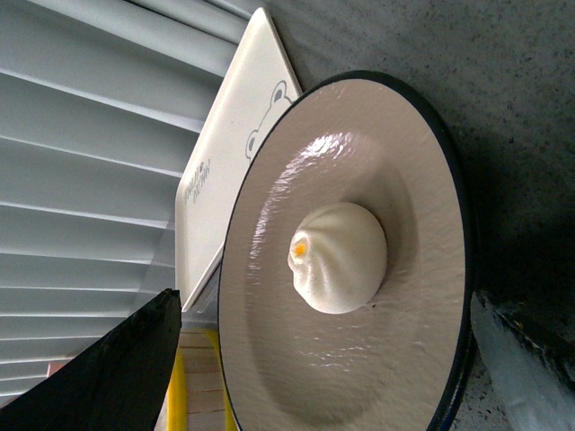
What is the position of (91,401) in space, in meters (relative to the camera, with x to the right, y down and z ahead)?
(-0.036, 0.033, 0.064)

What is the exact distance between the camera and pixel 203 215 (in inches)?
21.51

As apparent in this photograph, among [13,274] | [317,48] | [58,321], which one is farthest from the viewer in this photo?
[58,321]

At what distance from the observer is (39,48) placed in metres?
0.488

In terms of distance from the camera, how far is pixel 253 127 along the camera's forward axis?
1.401 feet

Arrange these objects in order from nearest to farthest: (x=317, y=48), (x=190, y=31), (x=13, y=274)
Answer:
(x=317, y=48)
(x=190, y=31)
(x=13, y=274)

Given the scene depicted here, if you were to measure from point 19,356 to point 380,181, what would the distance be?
1.400m

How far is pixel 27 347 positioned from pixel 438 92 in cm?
136.8

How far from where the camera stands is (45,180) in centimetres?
66.8

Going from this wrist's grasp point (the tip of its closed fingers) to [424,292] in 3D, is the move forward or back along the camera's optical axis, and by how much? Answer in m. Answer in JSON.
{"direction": "forward", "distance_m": 0.040}

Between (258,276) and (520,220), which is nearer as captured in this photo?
(520,220)

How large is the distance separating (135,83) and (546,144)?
0.551 m

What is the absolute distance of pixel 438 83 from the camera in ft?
0.641

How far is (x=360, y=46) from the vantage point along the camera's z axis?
0.872 ft

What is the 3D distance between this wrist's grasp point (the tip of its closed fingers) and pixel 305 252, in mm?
73

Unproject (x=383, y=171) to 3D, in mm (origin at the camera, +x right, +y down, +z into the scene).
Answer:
(48, -24, 182)

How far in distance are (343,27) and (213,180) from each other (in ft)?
1.000

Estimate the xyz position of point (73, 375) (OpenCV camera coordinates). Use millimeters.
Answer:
(-40, 29, 66)

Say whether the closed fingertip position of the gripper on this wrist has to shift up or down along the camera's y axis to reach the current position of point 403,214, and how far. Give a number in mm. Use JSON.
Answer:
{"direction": "up", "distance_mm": 25}

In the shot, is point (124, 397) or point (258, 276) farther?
point (258, 276)

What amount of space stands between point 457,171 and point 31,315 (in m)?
1.176

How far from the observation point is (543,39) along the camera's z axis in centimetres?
15.1

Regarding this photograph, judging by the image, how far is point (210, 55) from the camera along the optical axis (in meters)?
0.523

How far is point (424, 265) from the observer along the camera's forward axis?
0.143 metres

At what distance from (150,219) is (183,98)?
296 mm

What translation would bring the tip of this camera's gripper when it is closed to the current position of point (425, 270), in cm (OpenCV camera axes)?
(4.7, -0.2, 4.2)

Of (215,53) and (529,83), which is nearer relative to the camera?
(529,83)
